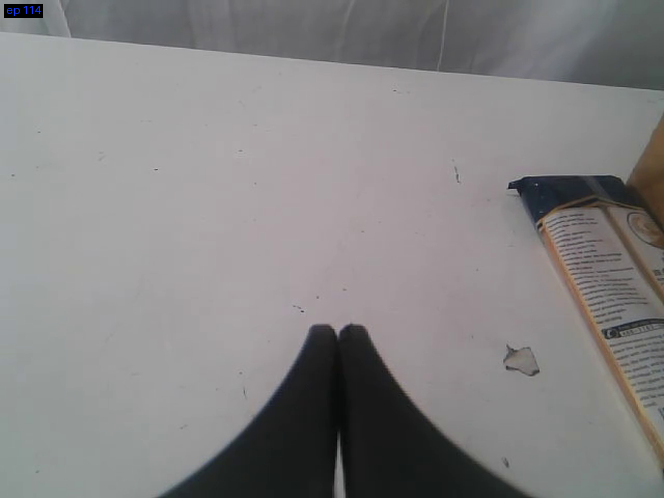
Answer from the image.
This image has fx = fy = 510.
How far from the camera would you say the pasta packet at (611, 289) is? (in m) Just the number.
0.337
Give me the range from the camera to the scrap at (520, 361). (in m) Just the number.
0.310
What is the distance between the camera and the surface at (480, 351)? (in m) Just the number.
0.315
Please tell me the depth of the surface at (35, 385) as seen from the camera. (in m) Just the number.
0.275
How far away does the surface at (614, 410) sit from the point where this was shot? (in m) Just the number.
0.288
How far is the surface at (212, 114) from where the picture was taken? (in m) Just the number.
0.550
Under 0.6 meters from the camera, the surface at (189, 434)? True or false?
true
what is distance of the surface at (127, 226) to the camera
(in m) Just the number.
0.387
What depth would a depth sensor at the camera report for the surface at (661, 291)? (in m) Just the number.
0.333
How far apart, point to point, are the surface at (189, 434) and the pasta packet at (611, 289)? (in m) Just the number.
0.273
